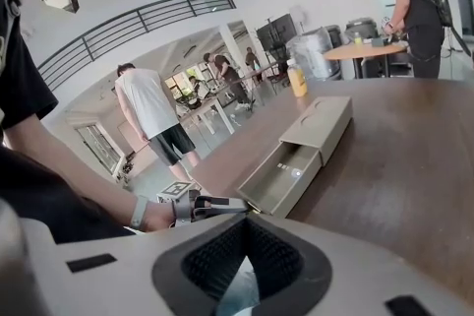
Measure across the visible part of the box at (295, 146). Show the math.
Physical span ≈ 12.6 cm
Edges: (281, 135), (320, 168)
Apparent span = sqrt((320 - 281)^2 + (168 - 135)^2) = 51 px
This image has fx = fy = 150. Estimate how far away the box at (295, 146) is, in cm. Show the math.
Depth = focal length * physical span / apparent span = 150 * 12.6 / 51 = 37.1 cm
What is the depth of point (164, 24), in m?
3.054
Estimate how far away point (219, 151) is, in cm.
62.6
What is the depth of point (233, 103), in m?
4.524
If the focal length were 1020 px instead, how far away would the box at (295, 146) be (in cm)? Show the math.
Depth = focal length * physical span / apparent span = 1020 * 12.6 / 51 = 252.0 cm
